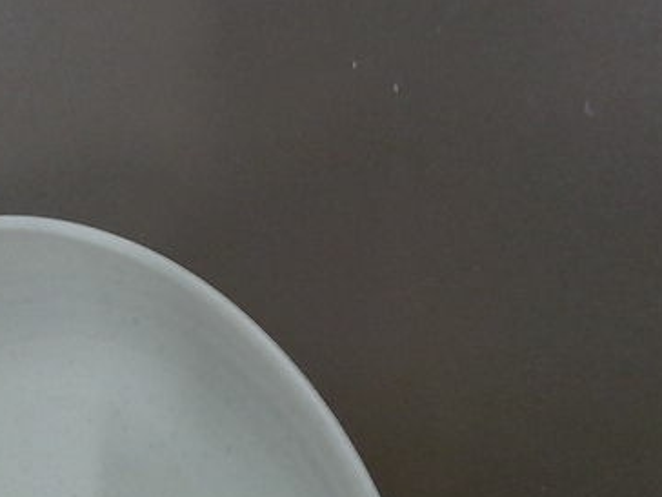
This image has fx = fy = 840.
Depth reading at the spot at [219, 139]? Answer in a sentence. -> I'd estimate 250 mm.
Depth reading at the spot at [551, 243]? Answer in a sentence. -> I'd estimate 212 mm.
Depth reading at the spot at [450, 186]? Answer in a sentence. -> I'd estimate 224 mm.
Depth reading at the spot at [197, 226]? Answer in a sentence. -> I'd estimate 247 mm.
Depth reading at the spot at [313, 337]? Answer in a sentence. -> I'd estimate 230 mm.
Depth reading at the spot at [661, 259]? Answer in a sentence. -> I'd estimate 203 mm.
Quick one: depth of the spot at [100, 50]? Answer in a sentence. -> The depth is 269 mm.
